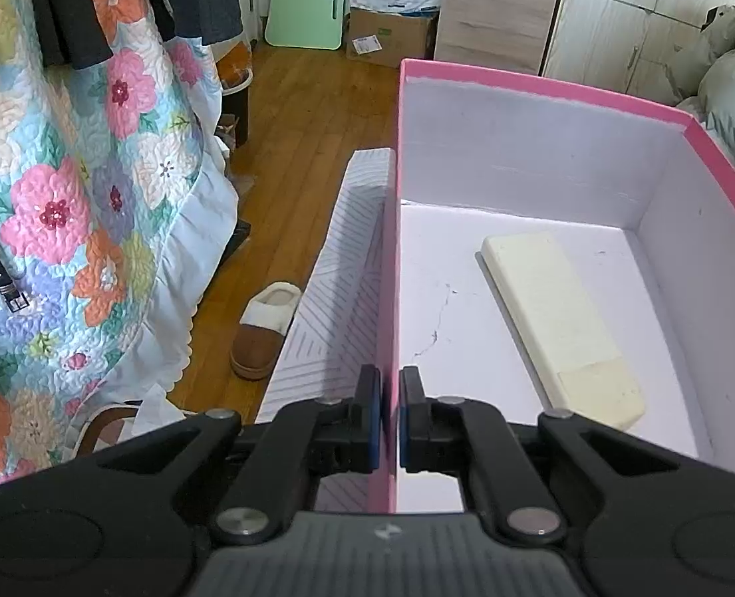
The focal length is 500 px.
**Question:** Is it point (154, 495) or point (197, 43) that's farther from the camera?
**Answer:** Point (197, 43)

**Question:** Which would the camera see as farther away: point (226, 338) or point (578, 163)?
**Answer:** Point (226, 338)

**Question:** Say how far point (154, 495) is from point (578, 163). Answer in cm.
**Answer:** 32 centimeters

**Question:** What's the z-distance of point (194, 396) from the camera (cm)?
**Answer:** 104 centimeters

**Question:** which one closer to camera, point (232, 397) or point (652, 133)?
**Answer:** Point (652, 133)

